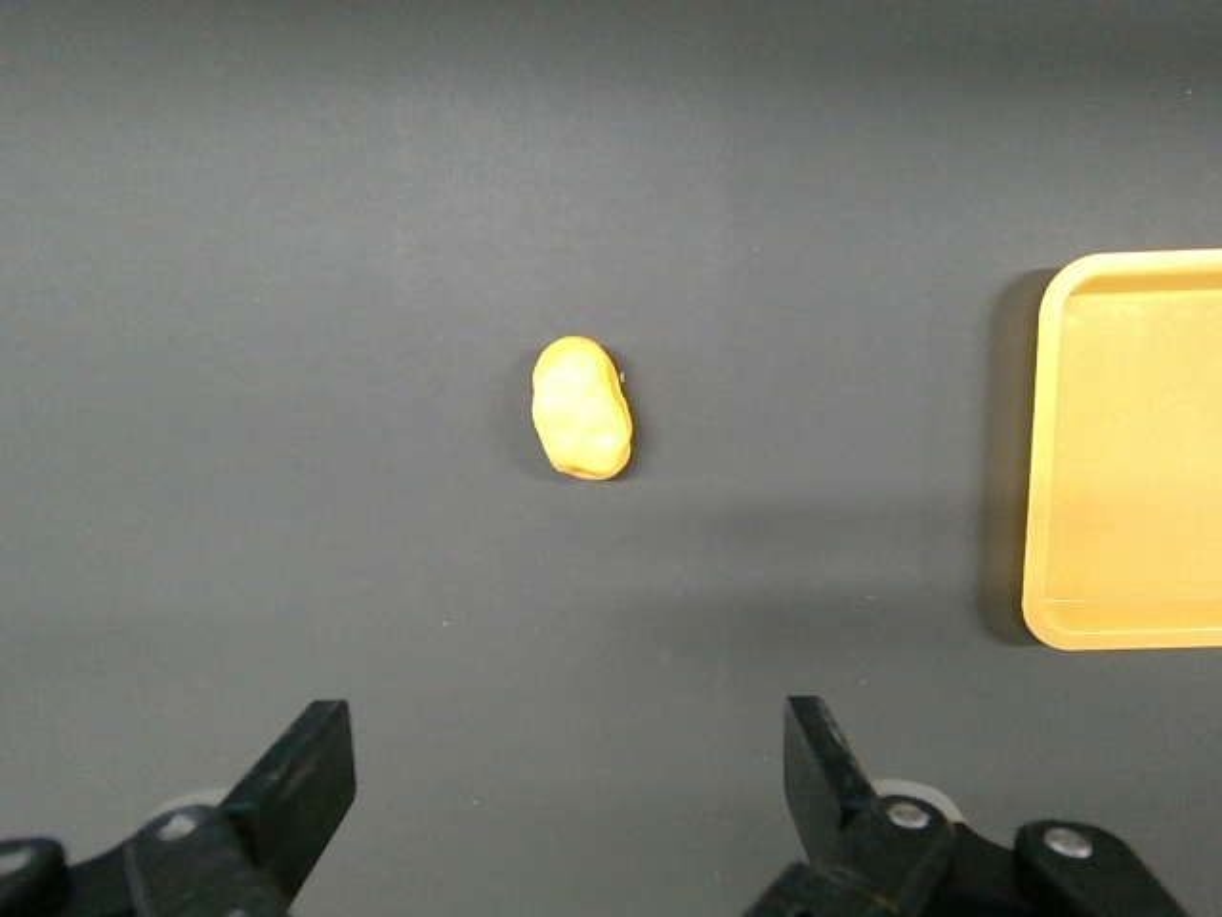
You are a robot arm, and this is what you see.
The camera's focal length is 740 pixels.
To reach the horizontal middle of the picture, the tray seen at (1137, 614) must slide left.
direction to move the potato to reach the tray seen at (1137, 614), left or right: right
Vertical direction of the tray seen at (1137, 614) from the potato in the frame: down
